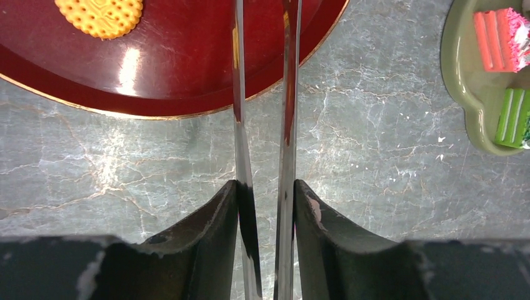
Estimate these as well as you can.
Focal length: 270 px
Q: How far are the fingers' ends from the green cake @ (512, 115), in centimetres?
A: 34.9 centimetres.
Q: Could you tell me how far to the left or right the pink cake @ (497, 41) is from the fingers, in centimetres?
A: Right: 23.2 centimetres.
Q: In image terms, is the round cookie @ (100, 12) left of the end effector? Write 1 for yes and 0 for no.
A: 1
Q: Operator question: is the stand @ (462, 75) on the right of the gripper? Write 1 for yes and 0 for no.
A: 1
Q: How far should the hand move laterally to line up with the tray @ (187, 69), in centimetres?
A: Left: 5.9 centimetres.
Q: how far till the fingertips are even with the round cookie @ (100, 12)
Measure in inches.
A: 3.6 inches.
